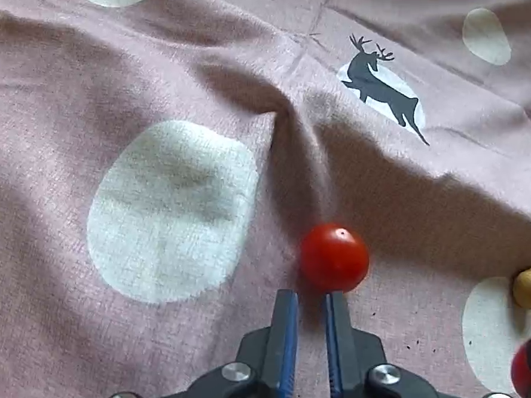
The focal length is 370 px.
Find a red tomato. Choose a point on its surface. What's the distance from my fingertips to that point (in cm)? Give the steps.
Where the fingertips would meet: pixel (315, 306), depth ~ 13.1 cm
Red tomato: pixel (332, 252), depth ~ 13.8 cm
Forward = object depth - fingertip depth = 13.8 - 13.1 = 0.7 cm
Right of the fingertips ~ 0.7 cm
Down from the fingertips ~ -1.9 cm
Straight-line distance = sqrt(forward**2 + right**2 + down**2) = sqrt(0.7**2 + 0.7**2 + (-1.9)**2) = 2.1 cm
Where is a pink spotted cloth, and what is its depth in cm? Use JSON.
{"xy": [253, 31], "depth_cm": 18.6}
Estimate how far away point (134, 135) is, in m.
0.129
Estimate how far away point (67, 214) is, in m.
0.110
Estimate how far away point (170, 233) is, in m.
0.114
